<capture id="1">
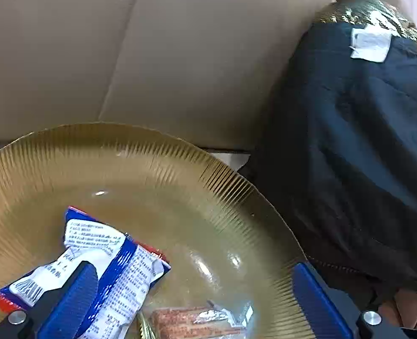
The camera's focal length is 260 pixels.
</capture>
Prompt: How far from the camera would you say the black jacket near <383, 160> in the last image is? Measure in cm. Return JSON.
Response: {"result_cm": 18.8}

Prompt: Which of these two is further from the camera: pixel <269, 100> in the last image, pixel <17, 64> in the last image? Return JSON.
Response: {"result": "pixel <269, 100> in the last image"}

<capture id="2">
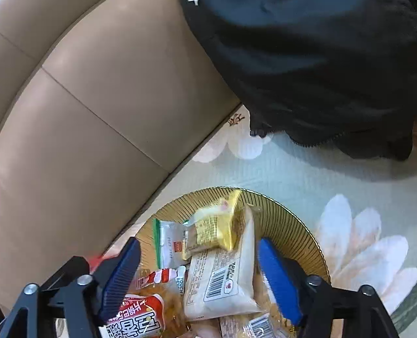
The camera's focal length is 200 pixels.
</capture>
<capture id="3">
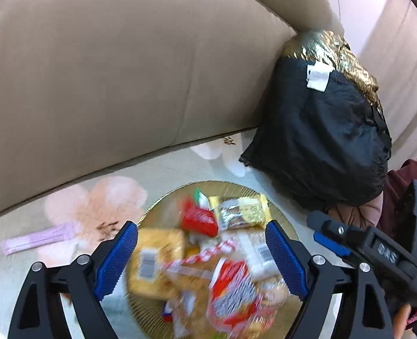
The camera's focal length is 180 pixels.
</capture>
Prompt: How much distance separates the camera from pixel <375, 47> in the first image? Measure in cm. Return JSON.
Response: {"result_cm": 21.5}

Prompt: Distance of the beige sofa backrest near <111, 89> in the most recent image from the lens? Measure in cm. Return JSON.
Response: {"result_cm": 17.6}

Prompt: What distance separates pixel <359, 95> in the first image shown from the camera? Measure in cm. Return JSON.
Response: {"result_cm": 21.5}

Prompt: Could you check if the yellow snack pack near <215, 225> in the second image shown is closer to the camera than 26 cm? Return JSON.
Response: {"result": true}

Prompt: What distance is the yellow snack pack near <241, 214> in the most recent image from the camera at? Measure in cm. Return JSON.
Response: {"result_cm": 24.1}

